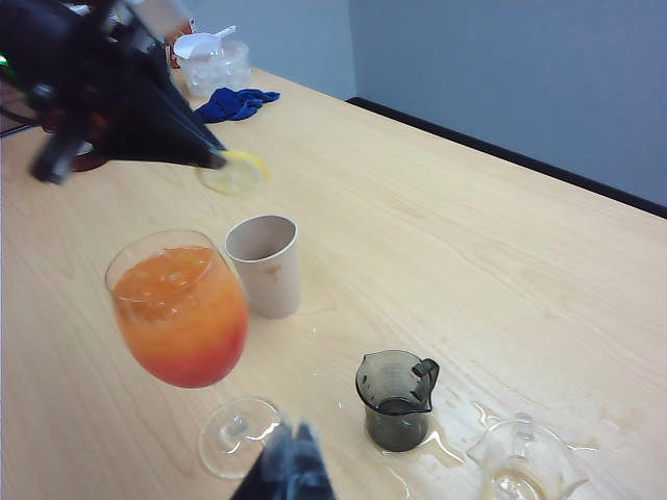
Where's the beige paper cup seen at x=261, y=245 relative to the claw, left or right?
left
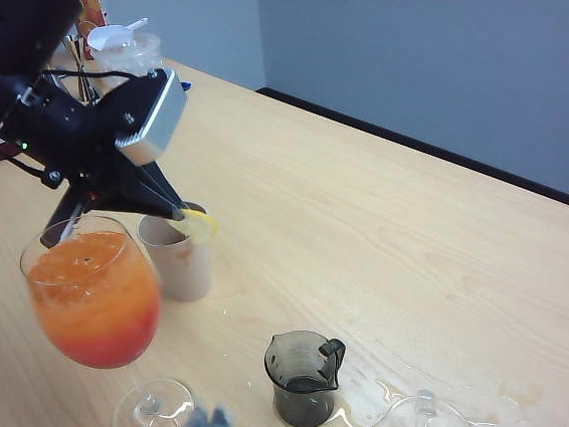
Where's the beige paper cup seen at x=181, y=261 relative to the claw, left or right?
left
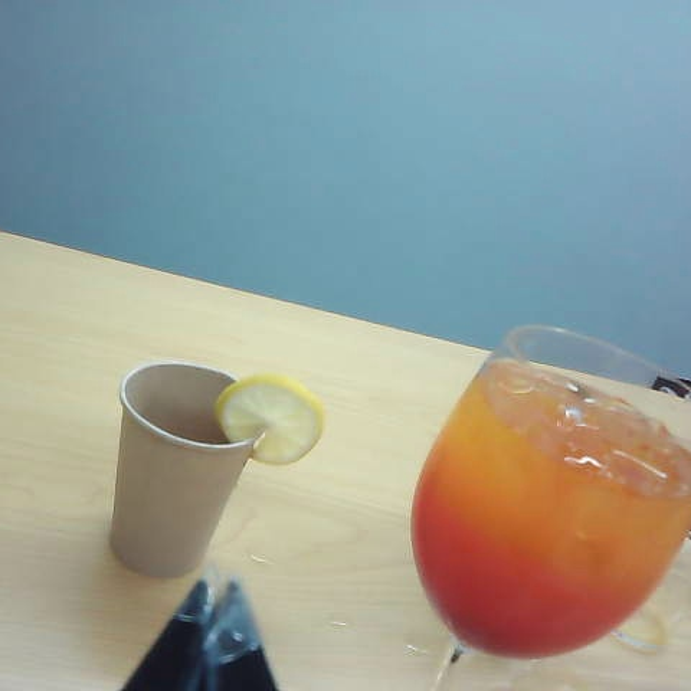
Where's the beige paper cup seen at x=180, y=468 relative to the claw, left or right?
left
